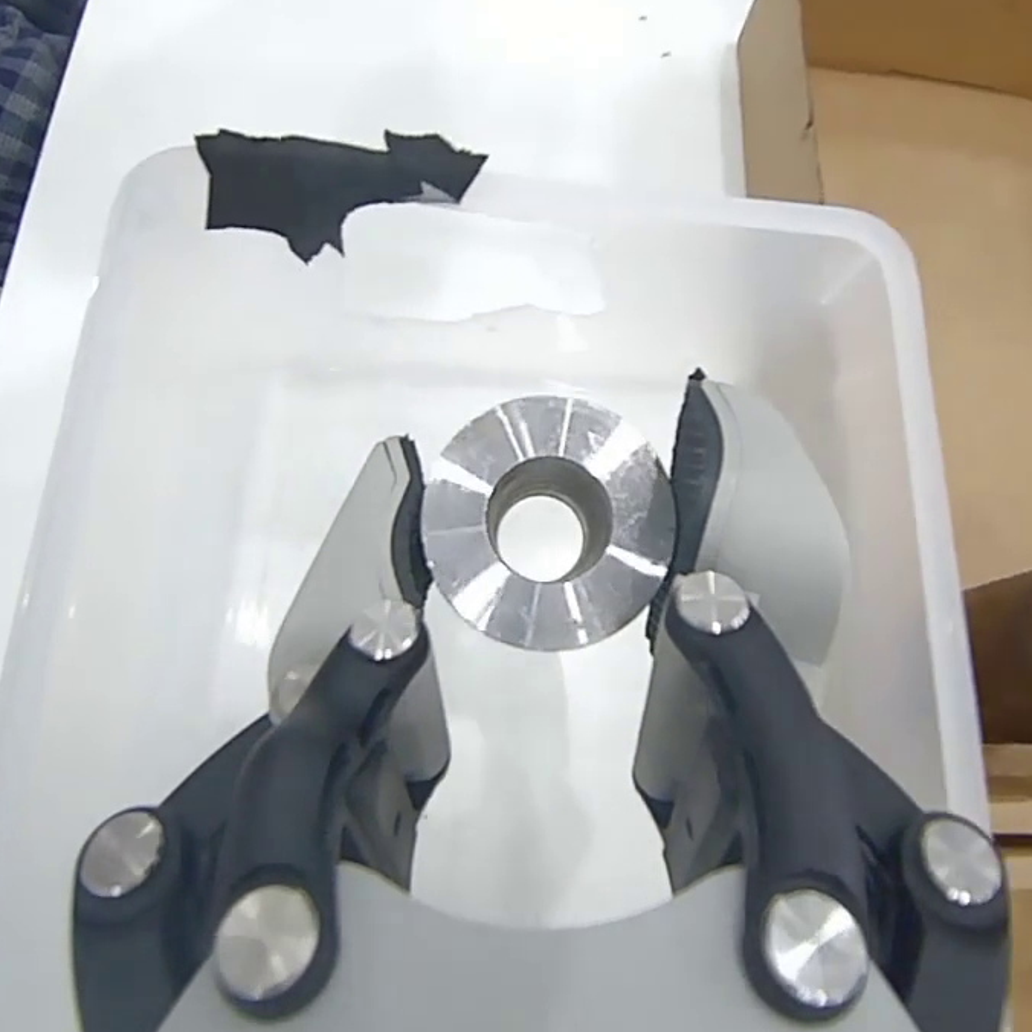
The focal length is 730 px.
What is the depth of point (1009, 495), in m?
0.272
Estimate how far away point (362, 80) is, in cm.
30.6
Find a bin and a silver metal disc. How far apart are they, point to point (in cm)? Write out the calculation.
Bin: pixel (889, 309), depth ≈ 18.2 cm
Silver metal disc: pixel (475, 542), depth ≈ 11.1 cm
Difference in the image plane ≈ 10.7 cm
Depth difference = 18.2 − 11.1 = 7.1 cm
Distance = √(difference in the image plane² + depth difference²) = √(10.7² + 7.1²) = 12.8 cm
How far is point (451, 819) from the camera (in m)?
0.218
